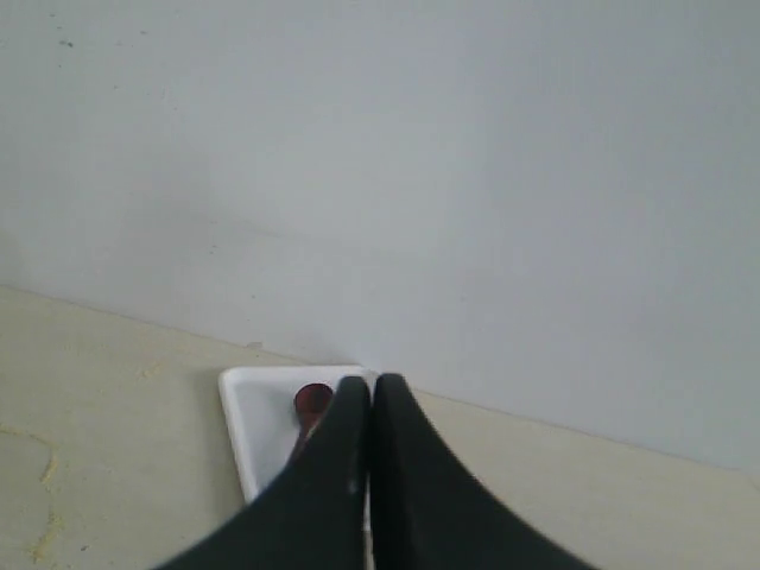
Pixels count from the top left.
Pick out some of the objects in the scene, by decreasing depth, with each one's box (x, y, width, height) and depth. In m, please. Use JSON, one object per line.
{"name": "white plastic tray", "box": [220, 366, 156, 136], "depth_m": 0.610}
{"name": "dark red object", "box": [289, 384, 45, 78], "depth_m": 0.607}

